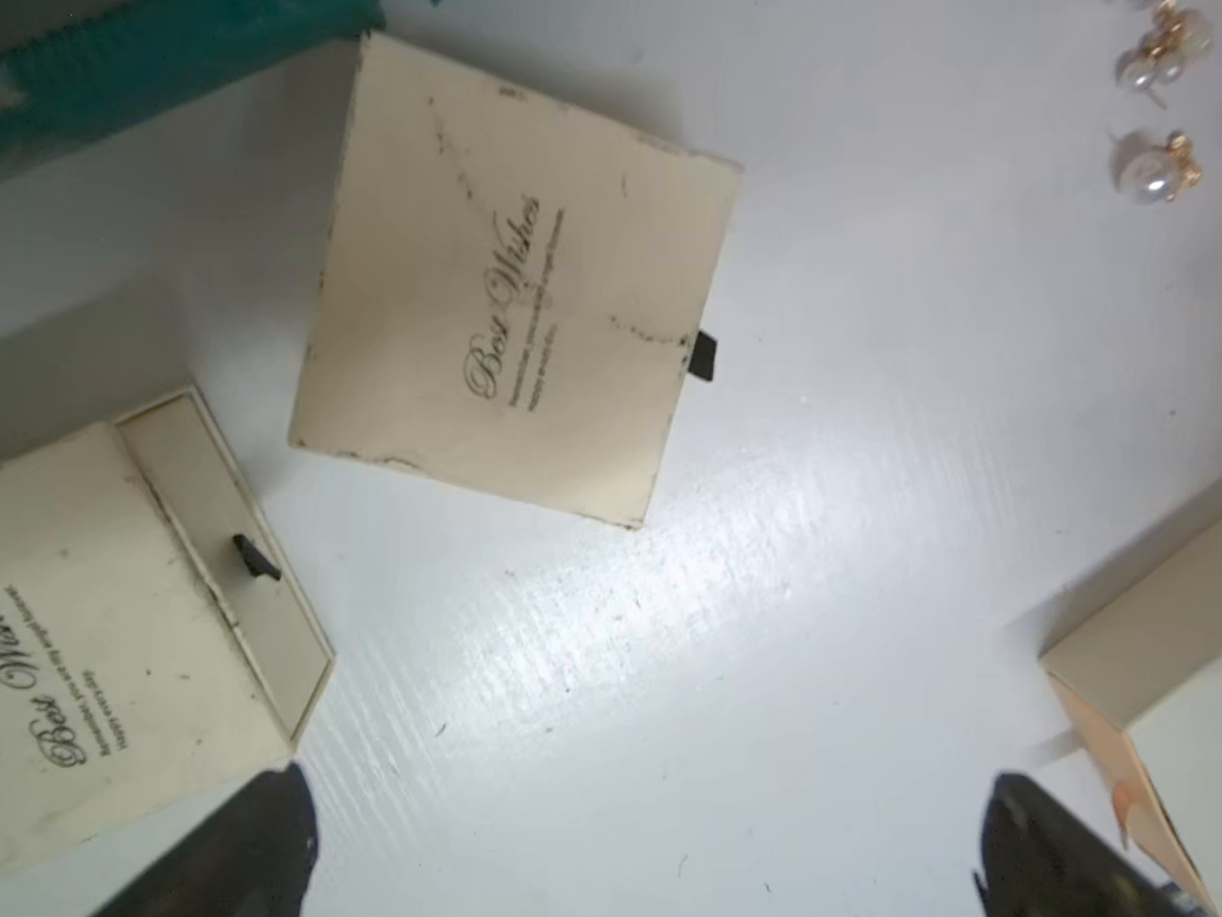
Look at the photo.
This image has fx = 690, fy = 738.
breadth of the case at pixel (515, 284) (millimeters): 76
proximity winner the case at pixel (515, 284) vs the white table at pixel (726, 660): case
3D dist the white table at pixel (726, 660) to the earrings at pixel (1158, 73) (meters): 0.190
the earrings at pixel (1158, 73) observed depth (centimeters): 18.2
